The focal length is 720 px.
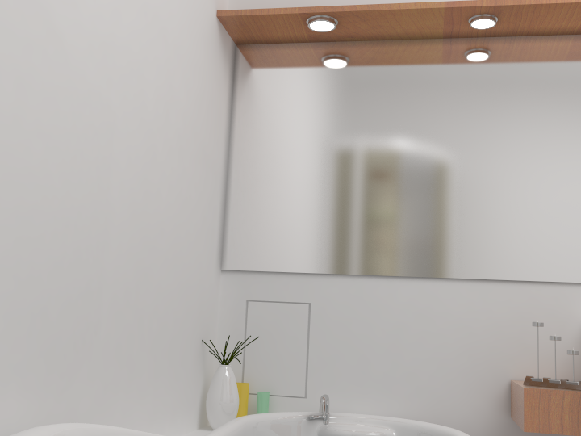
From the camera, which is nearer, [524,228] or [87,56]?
[87,56]

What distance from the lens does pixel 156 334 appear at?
2053 millimetres

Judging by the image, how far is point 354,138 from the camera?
265 centimetres

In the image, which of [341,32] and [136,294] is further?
[341,32]

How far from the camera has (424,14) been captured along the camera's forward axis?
2445 millimetres

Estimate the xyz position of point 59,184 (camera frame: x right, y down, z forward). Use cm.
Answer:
(-49, -7, 150)

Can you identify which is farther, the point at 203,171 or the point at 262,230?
the point at 262,230

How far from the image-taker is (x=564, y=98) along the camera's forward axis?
2.52 metres

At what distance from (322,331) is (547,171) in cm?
97

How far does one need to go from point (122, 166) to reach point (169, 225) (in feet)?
1.21

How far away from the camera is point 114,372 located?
5.86 ft

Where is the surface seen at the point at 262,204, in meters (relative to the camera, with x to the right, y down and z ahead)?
(-0.10, -0.05, 2.68)

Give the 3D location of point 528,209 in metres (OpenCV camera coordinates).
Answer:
(0.83, -0.03, 2.49)

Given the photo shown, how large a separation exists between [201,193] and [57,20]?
1.01 metres

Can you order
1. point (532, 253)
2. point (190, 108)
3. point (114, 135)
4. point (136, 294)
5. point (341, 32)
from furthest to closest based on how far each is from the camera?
1. point (341, 32)
2. point (532, 253)
3. point (190, 108)
4. point (136, 294)
5. point (114, 135)

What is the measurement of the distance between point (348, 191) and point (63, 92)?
1.32m

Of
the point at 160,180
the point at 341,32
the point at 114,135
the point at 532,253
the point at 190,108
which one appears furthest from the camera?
the point at 341,32

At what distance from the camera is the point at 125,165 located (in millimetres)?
1821

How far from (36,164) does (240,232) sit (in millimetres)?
1311

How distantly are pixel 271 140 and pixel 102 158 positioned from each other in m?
1.10

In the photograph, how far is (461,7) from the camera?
238cm

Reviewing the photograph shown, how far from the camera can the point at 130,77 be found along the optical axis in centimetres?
184

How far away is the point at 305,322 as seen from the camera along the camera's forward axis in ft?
8.48
